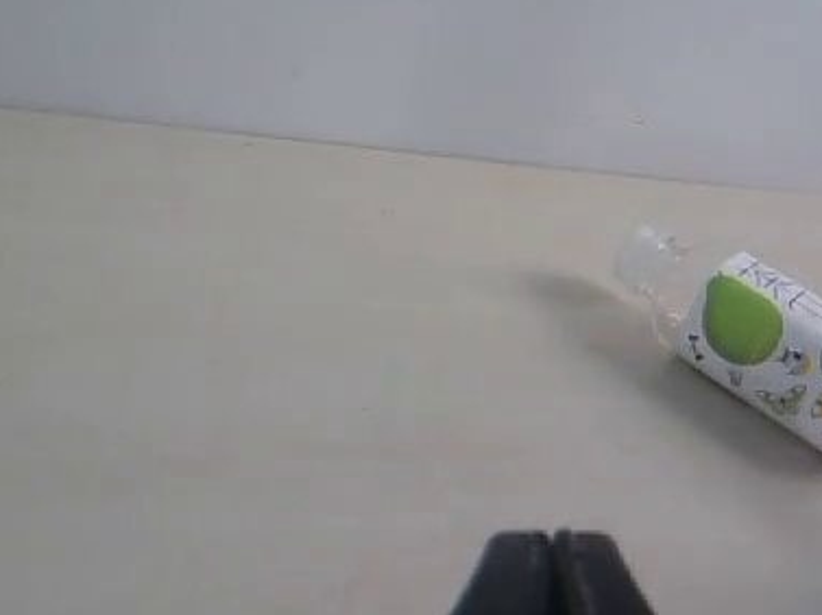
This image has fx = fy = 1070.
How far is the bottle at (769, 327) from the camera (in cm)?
57.7
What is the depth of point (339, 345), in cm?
51.3
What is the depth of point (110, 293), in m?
0.490
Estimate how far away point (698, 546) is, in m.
0.481
